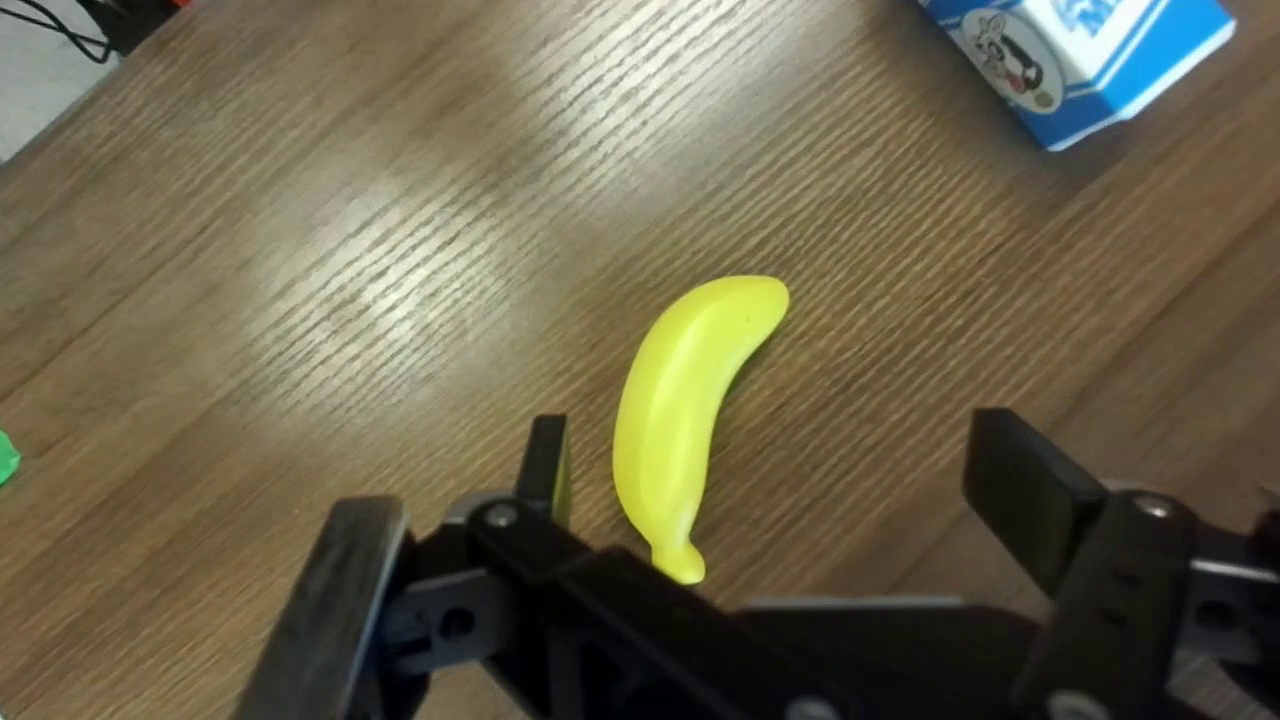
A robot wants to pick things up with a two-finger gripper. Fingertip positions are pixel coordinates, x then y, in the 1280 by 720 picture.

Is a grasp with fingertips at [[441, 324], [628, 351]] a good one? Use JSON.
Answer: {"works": false, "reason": "finger_hits_object"}

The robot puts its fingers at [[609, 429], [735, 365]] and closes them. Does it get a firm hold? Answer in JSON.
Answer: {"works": false, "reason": "finger_hits_object"}

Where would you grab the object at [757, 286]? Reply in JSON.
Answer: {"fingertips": [[588, 389], [748, 433]]}

